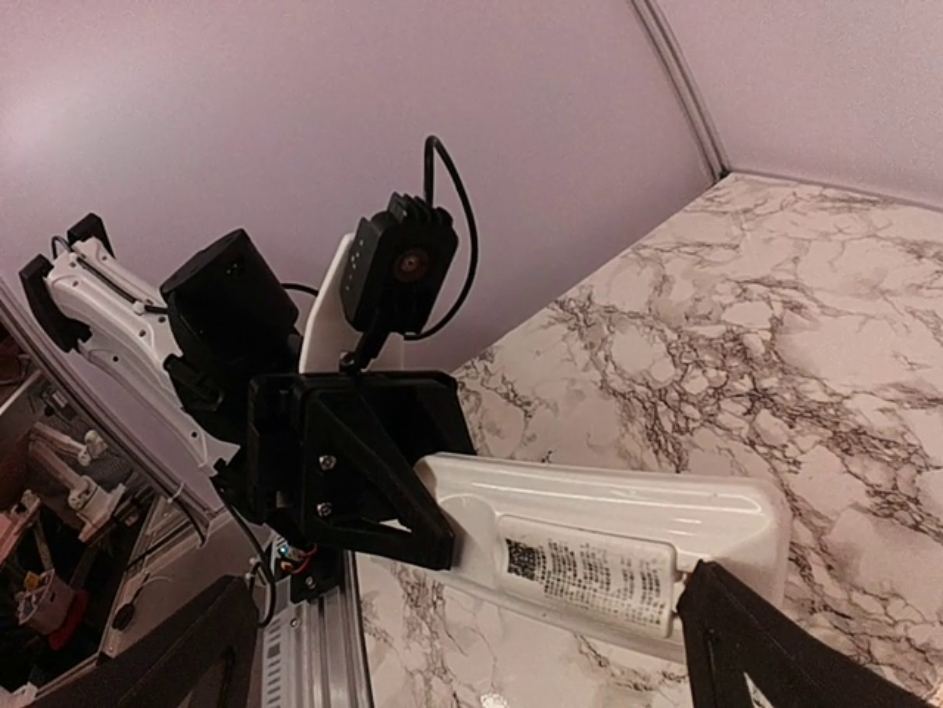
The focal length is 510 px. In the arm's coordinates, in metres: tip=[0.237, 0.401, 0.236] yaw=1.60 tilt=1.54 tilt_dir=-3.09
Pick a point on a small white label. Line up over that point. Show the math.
Small white label: pixel (600, 575)
Spot straight below the gripper: below the picture
Gap right in the picture ≈ 0.020 m
Gap up in the picture ≈ 0.015 m
Picture right, in the arm's axes = (cos(yaw), sin(yaw)) = (cos(1.60), sin(1.60)) = (-0.029, 1.000)
Picture up, in the arm's axes = (-sin(yaw), cos(yaw)) = (-1.000, -0.029)
Move = gap right × picture right + gap up × picture up = 0.020 × (-0.029, 1.000) + 0.015 × (-1.000, -0.029) = (-0.016, 0.020) m
New position = tip + move = (0.237, 0.401) + (-0.016, 0.020) = (0.221, 0.421) m
Length of the move = √((-0.016)² + 0.020²) = 0.026 m
Lined up before moving (within 0.02 m)? 0.026 ≥ 0.02, so no
